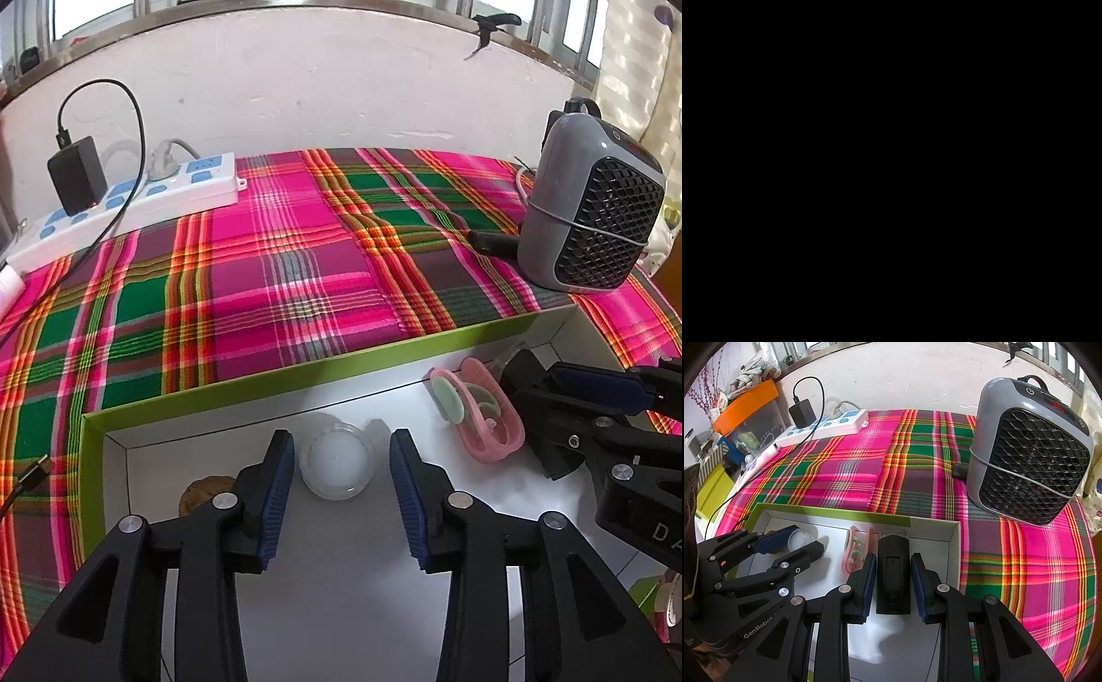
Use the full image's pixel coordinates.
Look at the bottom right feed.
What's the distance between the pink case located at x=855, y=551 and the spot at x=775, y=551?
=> 10.7 cm
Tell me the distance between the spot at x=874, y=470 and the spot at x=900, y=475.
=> 3.5 cm
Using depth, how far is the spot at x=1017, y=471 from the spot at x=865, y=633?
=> 17.7 cm
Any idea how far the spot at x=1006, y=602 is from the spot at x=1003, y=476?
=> 10.7 cm
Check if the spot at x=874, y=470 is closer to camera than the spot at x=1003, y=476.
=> no
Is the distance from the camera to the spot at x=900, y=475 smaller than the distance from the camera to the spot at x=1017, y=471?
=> no
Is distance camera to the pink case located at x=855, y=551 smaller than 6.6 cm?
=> no
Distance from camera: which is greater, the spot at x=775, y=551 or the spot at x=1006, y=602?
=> the spot at x=775, y=551
